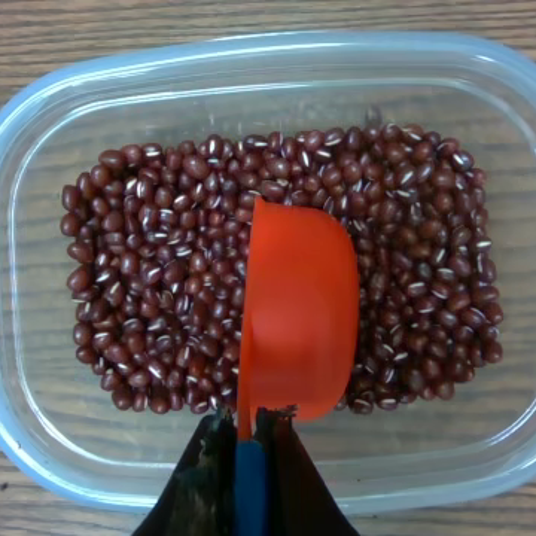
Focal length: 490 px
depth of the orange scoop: 11 centimeters.
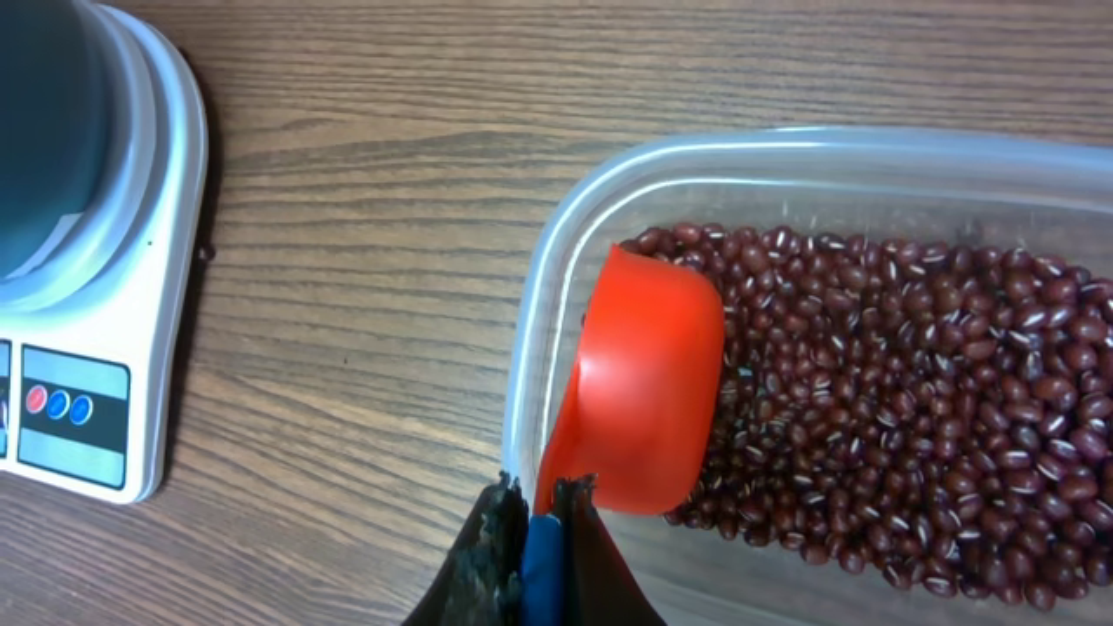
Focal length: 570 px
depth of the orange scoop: 11 centimeters.
